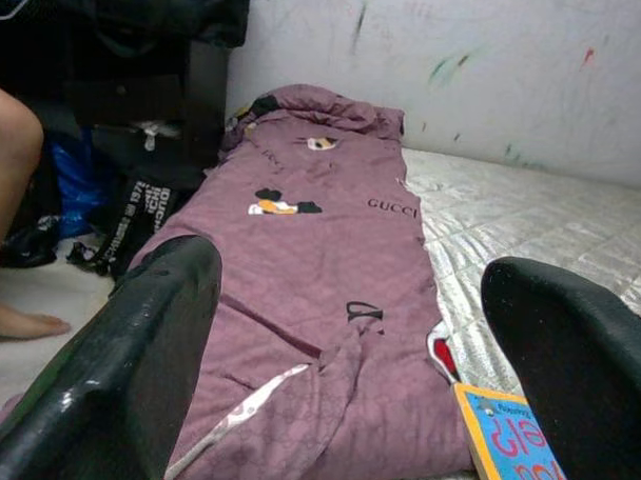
How far is point (190, 453) from where the picture was taken? Measure in m. Return JSON. Answer: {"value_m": 0.272}
Camera-to-point (344, 405) range? Measure in m. Return JSON. Answer: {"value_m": 0.327}
Judge whether point (152, 183) lies more than 0.7 m away from the camera. Return JSON. Answer: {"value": true}
Identify whichever of point (318, 272) and point (236, 408) lies farther from the camera. Return JSON. Answer: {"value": "point (318, 272)"}
Estimate how far point (315, 124) lies from point (236, 408) in the physical scene. Measure in m. Return JSON. Answer: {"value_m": 1.136}
